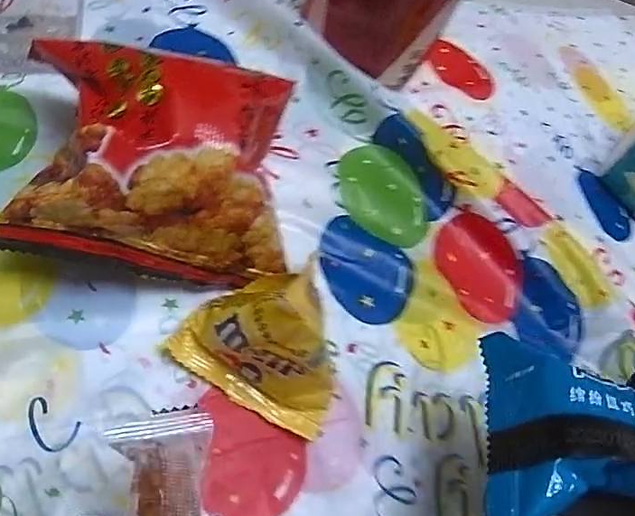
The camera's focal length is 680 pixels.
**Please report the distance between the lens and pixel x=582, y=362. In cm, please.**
29.2

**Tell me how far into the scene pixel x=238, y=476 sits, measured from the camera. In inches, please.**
8.4

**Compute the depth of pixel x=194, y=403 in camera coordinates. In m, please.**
0.221

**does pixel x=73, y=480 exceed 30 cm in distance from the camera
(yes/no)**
no

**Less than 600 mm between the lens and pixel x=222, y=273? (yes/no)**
yes

